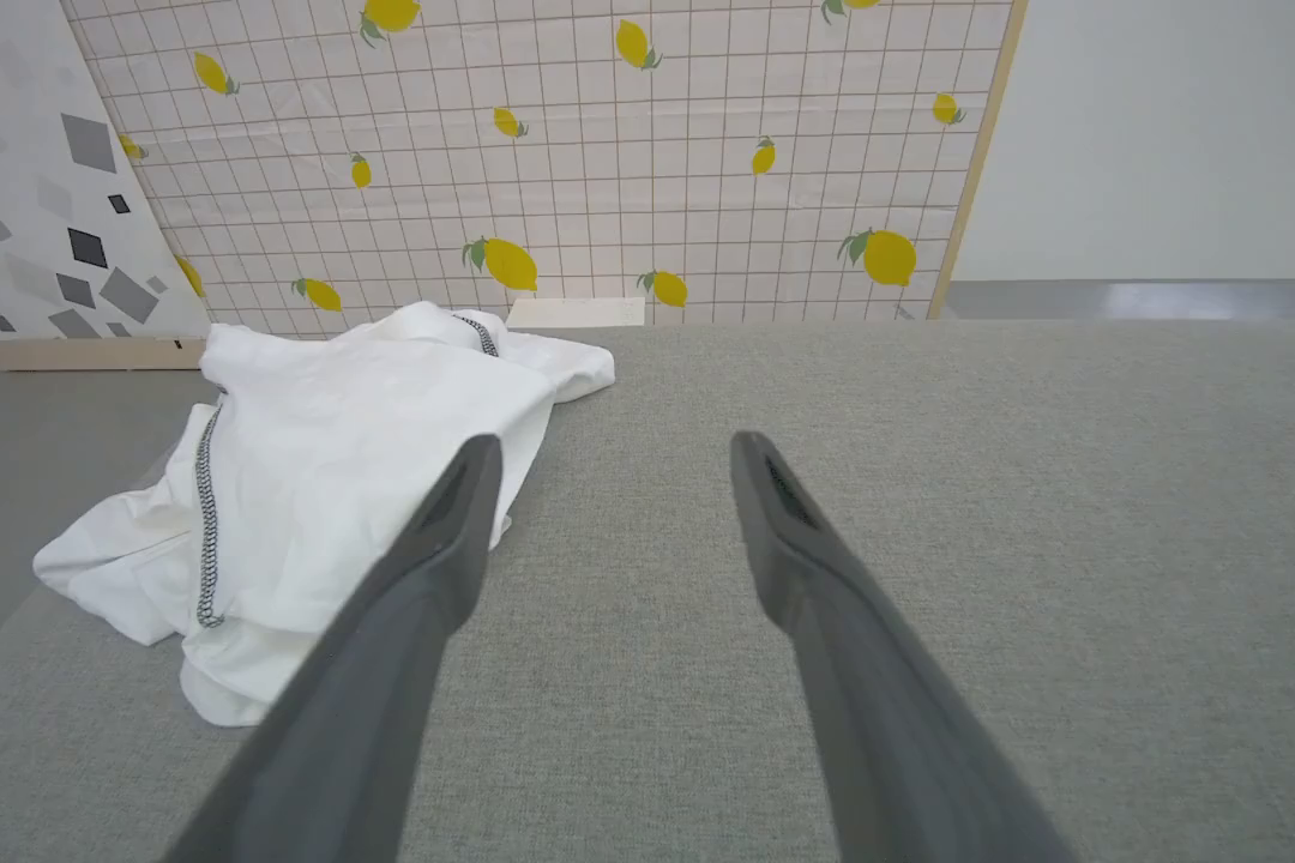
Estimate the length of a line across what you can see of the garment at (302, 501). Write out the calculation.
Real size: about 20.0 cm
Edge pixels: (184, 654), (451, 310)
Size in the image = sqrt((451 - 184)^2 + (654 - 310)^2) = 435 px
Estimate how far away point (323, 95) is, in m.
0.81
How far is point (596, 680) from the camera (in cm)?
22.0
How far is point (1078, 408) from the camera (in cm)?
32.4
